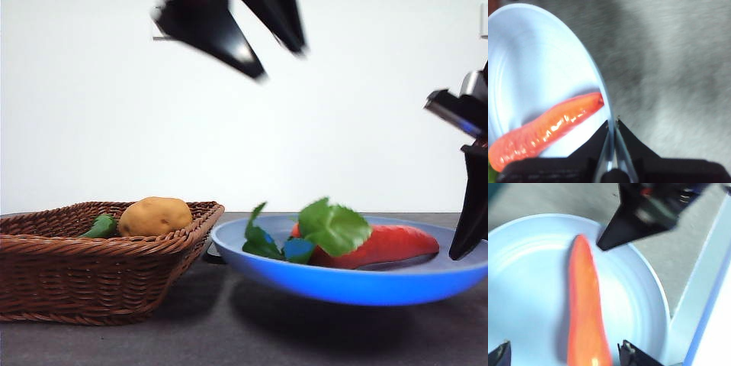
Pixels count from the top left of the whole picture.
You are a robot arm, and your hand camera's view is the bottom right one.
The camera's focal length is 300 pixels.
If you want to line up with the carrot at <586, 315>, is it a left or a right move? Right.
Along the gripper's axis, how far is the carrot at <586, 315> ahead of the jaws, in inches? Approximately 6 in.
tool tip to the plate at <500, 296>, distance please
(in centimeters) The gap is 19 cm.
